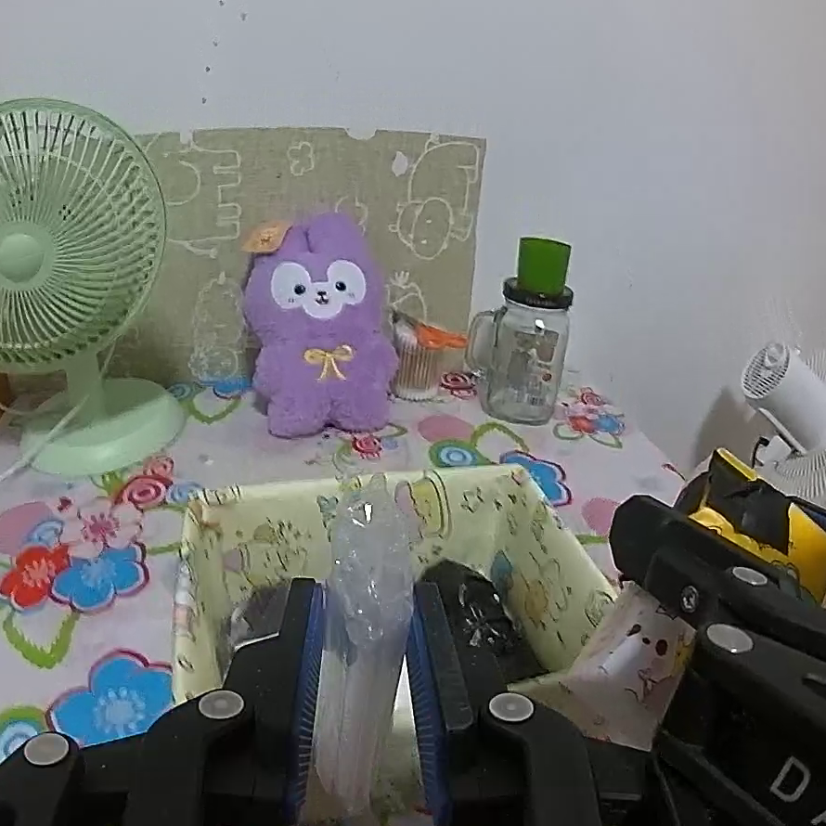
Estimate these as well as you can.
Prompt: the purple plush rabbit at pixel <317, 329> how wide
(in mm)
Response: I'd say 128 millimeters.

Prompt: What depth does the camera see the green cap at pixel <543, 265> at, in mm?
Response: Maybe 503 millimeters.

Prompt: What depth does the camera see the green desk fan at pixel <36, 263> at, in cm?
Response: Maybe 33.4 centimeters.

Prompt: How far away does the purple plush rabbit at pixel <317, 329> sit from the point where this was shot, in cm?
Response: 51.6 centimeters or so.

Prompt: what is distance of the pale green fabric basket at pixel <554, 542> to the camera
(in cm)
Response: It's about 28.4 centimeters away.

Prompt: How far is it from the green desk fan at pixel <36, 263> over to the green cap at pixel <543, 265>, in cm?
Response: Around 43.4 centimeters, point to point.

